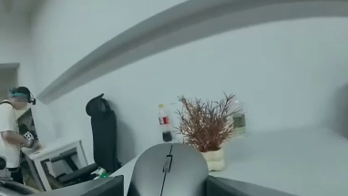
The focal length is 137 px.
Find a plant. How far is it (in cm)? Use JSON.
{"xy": [204, 123], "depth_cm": 41.8}
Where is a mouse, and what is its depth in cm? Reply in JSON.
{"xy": [166, 181], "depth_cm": 9.0}
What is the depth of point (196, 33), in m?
0.718
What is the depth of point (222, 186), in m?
0.072
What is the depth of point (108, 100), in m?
1.131
